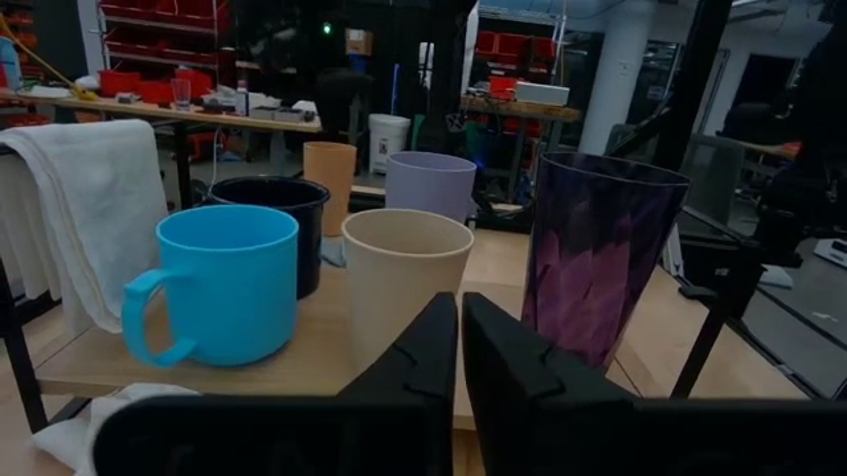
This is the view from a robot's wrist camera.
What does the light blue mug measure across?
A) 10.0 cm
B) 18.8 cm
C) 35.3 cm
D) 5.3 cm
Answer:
A
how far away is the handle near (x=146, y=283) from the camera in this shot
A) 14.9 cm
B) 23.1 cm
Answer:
B
